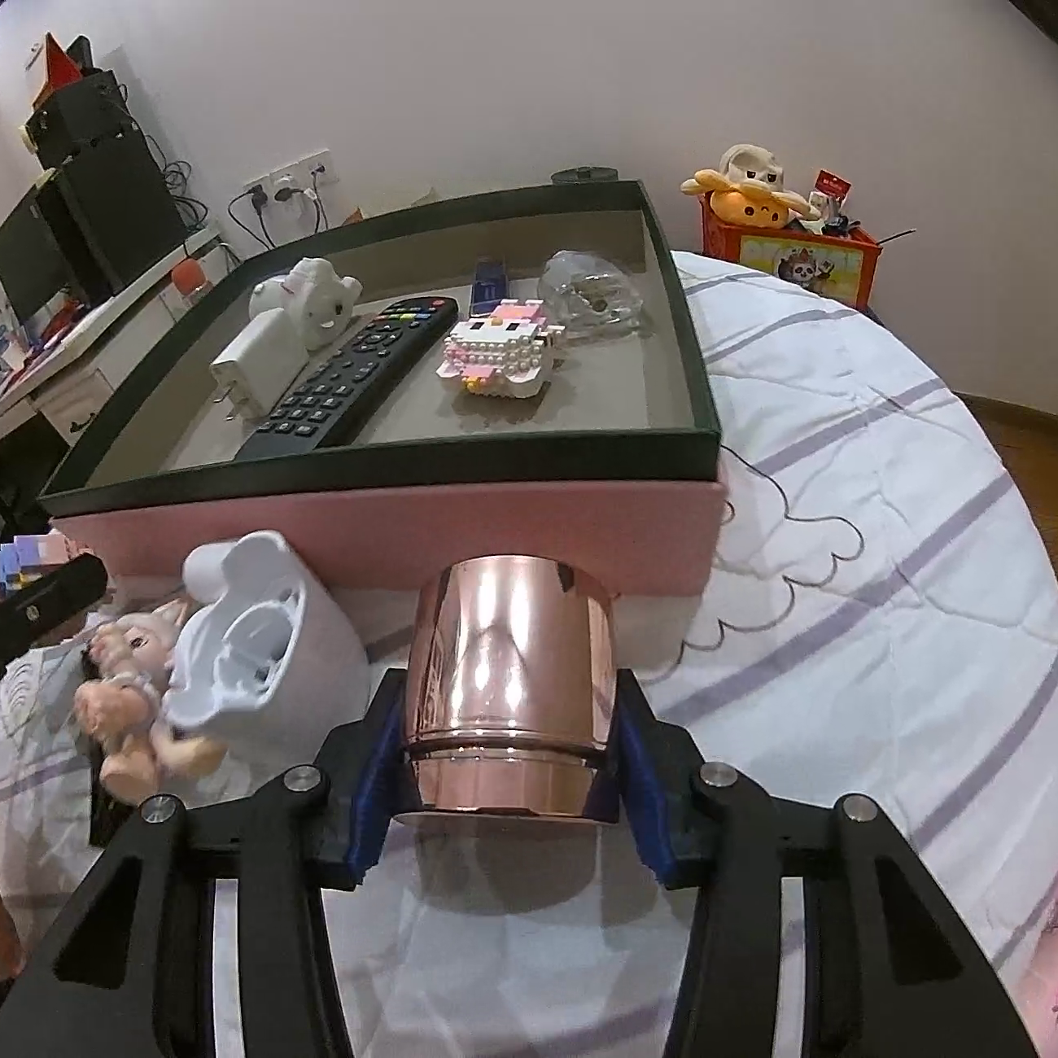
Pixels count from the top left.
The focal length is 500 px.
The distance from the black remote at (336, 398) to the copper cup at (513, 648) is 14.9cm.
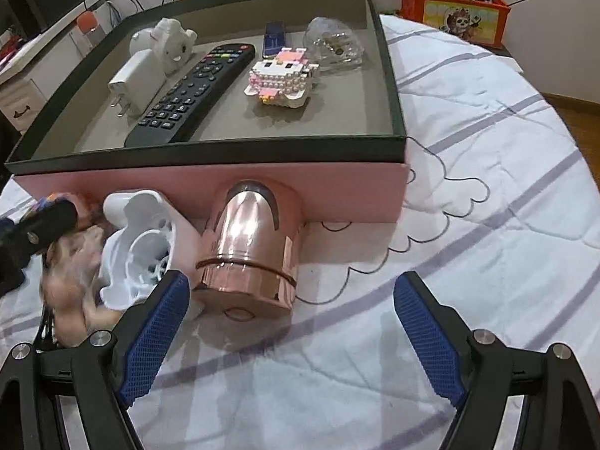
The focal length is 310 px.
The distance from the pink cover at (335, 191) to the black remote at (177, 114) is 13.1cm.
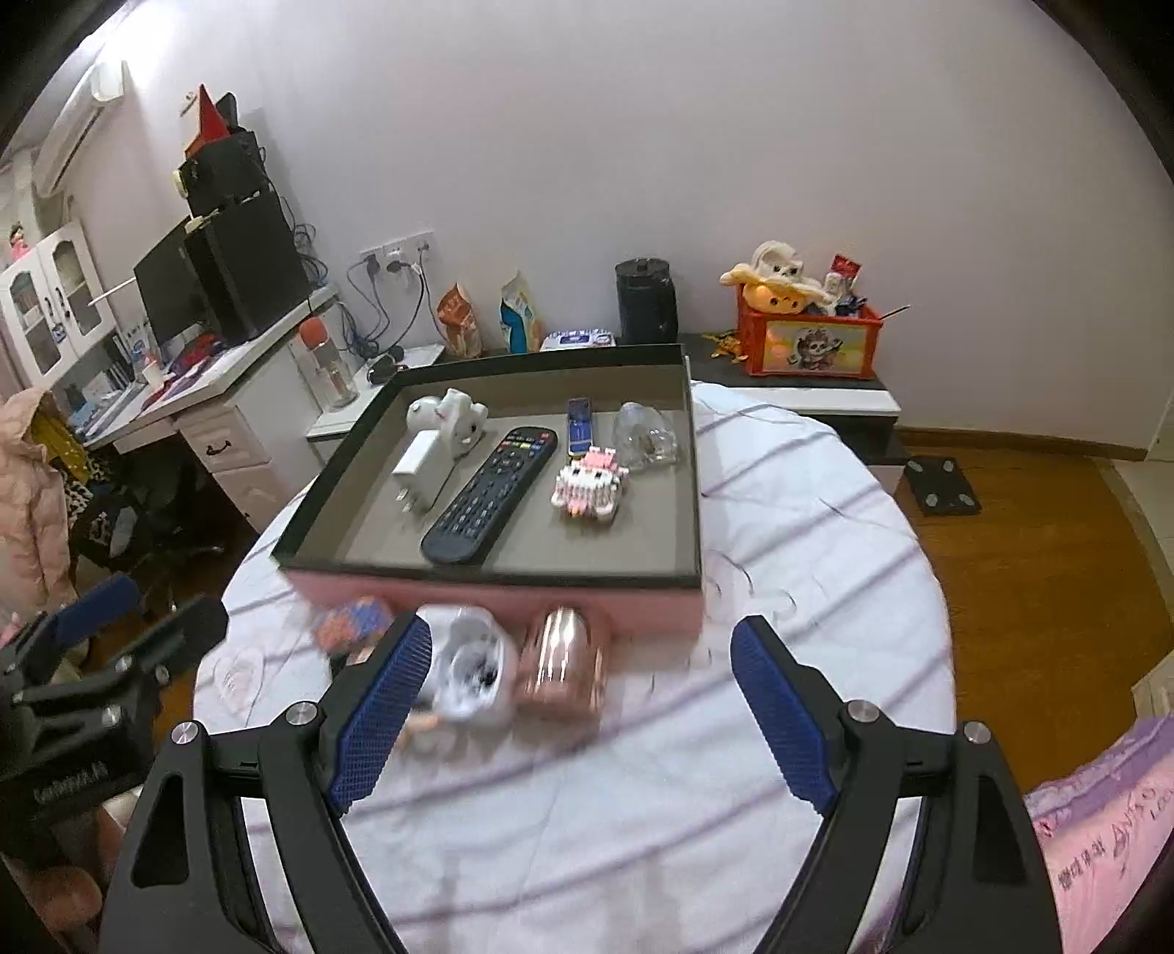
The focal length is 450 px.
The distance from the white striped cloth at (658, 829) to the copper cup at (564, 657) is 9.9cm.
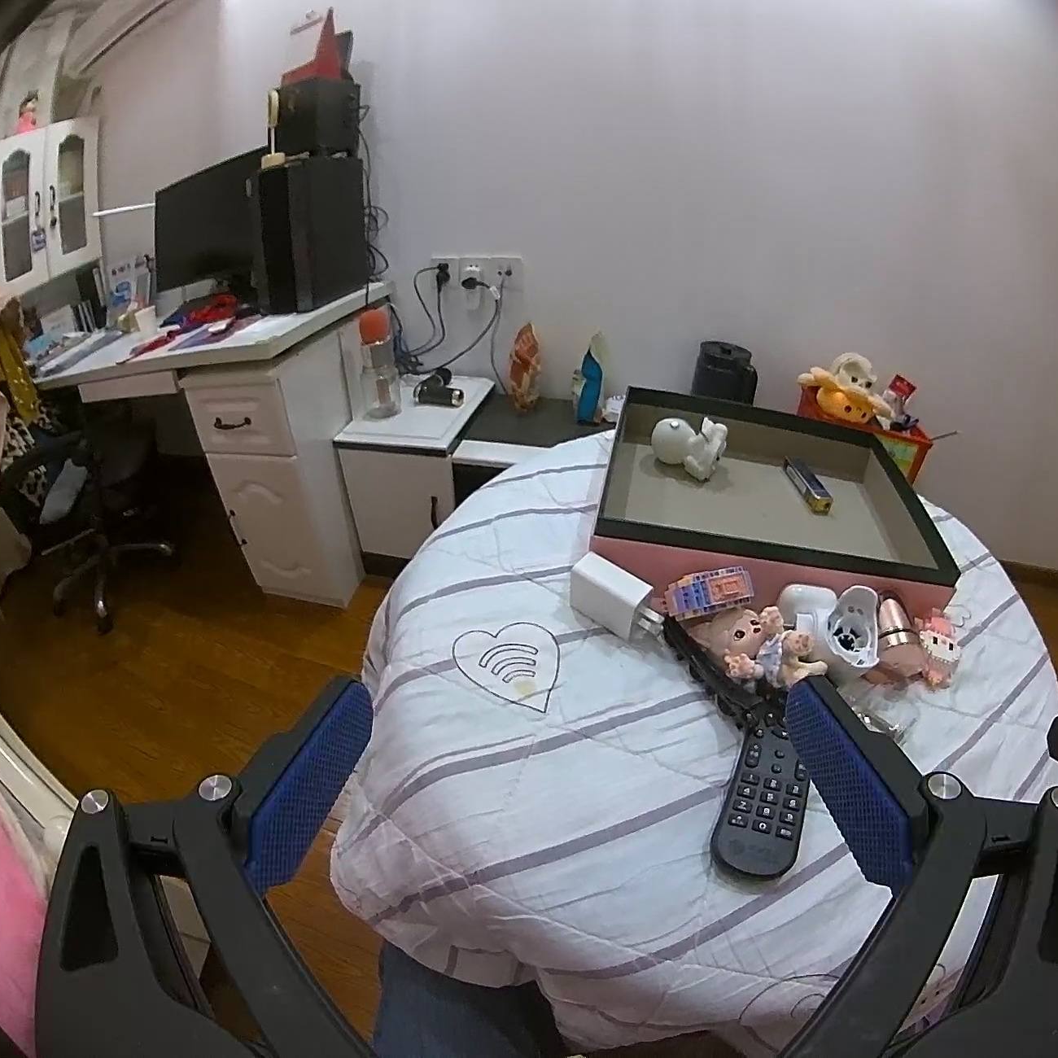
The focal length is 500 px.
The distance from the black remote at (760, 824) to the white power adapter at (607, 592) is 16.4cm.
